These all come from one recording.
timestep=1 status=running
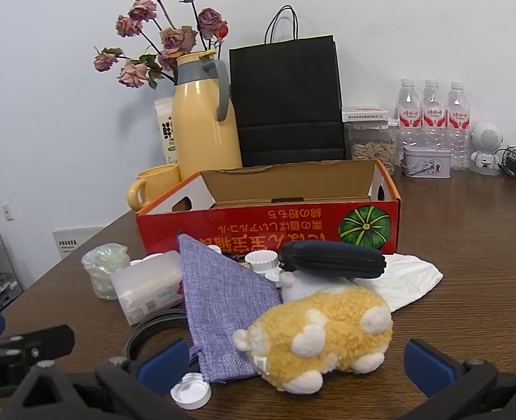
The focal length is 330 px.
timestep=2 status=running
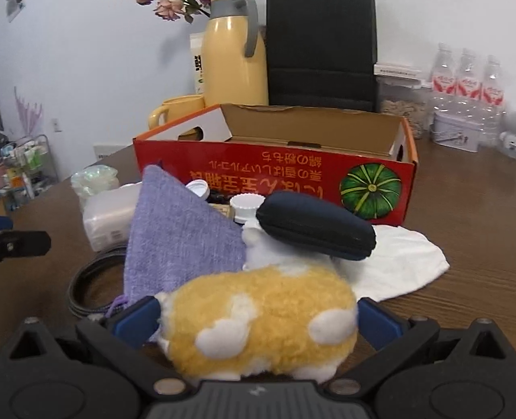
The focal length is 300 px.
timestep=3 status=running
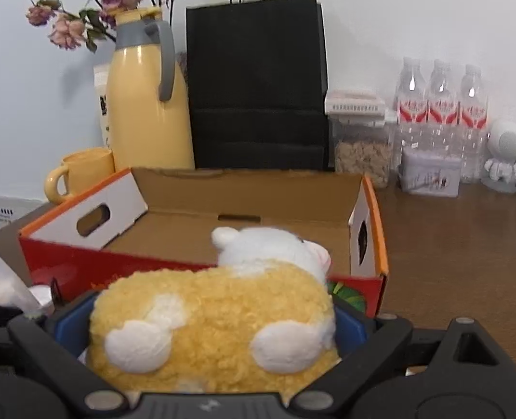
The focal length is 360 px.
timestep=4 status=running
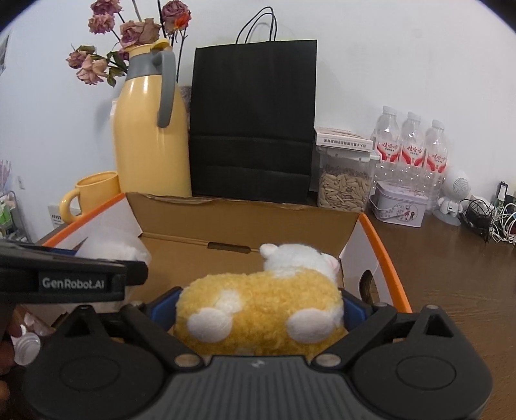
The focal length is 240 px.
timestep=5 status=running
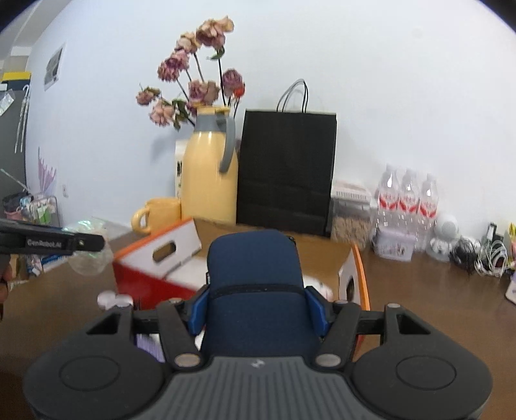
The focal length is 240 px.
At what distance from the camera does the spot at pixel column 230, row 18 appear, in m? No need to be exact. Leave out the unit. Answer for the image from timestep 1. 0.80
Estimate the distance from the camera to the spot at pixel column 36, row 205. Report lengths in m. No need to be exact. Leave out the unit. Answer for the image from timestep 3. 1.03
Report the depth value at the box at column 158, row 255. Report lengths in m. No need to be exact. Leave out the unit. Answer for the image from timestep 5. 0.39
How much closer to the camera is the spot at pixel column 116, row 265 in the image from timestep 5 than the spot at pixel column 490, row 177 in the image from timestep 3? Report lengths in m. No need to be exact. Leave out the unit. 0.32
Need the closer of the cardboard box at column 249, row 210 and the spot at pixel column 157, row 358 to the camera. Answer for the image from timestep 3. spot at pixel column 157, row 358
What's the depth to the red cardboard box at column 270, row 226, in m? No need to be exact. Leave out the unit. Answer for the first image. 0.38
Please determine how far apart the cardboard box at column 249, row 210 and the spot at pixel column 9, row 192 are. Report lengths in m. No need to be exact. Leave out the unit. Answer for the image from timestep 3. 1.06
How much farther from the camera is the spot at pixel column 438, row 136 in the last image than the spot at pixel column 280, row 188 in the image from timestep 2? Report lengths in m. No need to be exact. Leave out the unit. 0.20
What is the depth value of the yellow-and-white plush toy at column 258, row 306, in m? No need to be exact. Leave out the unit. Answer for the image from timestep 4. 0.10
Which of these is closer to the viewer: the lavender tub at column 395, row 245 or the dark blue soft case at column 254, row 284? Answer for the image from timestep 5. dark blue soft case
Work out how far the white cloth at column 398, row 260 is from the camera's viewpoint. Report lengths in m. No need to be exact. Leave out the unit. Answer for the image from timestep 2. 0.22
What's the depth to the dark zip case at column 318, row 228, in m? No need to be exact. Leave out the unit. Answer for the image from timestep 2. 0.16
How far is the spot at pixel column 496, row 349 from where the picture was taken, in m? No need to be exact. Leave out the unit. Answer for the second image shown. 0.06
